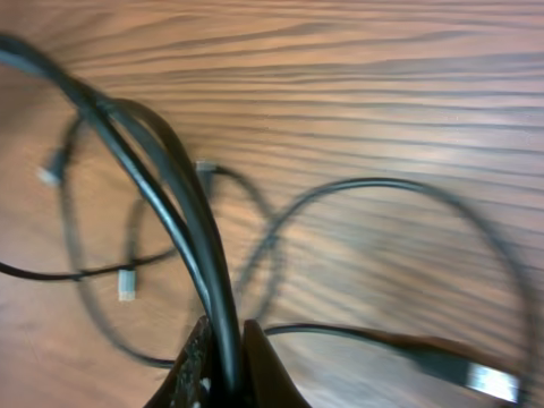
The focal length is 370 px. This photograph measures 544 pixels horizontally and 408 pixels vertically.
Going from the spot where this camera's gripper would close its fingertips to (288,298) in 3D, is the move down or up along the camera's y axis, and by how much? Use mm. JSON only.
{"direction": "down", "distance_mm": 23}

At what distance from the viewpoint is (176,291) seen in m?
0.258

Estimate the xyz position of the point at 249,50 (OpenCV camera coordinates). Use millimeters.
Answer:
(-15, -100, 238)

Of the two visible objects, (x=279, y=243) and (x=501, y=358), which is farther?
(x=279, y=243)

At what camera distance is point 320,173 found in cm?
22.0

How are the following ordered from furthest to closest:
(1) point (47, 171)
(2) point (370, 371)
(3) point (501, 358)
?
(1) point (47, 171), (2) point (370, 371), (3) point (501, 358)

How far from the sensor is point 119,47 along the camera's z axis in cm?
28.1

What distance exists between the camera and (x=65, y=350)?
30.1cm

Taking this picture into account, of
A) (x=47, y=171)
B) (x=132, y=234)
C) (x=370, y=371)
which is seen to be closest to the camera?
(x=370, y=371)

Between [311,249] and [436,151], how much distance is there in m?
0.086

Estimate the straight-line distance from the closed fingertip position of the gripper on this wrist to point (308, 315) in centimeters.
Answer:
13.5

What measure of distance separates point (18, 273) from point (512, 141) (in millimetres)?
394

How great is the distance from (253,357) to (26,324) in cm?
34.7

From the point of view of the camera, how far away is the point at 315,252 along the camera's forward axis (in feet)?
0.723

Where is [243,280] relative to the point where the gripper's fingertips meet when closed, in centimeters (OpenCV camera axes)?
(-1.0, 1.5, 14.3)

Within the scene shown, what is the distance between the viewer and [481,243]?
0.190 m

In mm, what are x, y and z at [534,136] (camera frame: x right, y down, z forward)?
(122, -32, 182)

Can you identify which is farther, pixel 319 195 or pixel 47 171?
pixel 47 171

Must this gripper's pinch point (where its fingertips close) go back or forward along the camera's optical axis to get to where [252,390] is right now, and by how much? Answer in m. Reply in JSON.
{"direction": "back", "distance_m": 0.033}

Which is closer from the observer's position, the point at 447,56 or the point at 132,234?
the point at 447,56

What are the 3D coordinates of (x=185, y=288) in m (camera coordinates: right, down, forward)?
(-0.061, 0.059, 0.255)

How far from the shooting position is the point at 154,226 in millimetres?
265

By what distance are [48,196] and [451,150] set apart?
12.37 inches

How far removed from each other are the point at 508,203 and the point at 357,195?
70 millimetres

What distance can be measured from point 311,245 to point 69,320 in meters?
0.223

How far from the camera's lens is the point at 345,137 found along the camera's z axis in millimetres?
214

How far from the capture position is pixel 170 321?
0.259 meters
